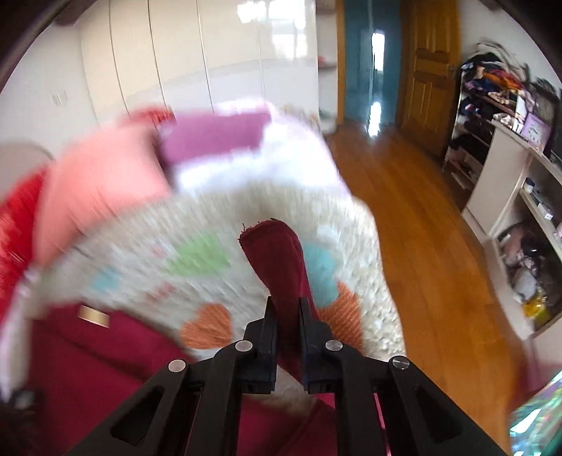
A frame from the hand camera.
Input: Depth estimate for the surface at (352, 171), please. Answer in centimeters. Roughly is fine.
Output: I'd estimate 145 centimeters.
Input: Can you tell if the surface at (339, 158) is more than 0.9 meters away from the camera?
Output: yes
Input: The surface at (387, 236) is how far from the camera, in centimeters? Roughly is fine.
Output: Roughly 102 centimeters.
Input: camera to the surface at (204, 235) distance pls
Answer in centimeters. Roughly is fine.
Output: I'd say 28 centimeters.
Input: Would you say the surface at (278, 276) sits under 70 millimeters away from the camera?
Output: no
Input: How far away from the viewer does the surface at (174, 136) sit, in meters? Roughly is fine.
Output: The camera is 0.51 meters from the surface at (174, 136).
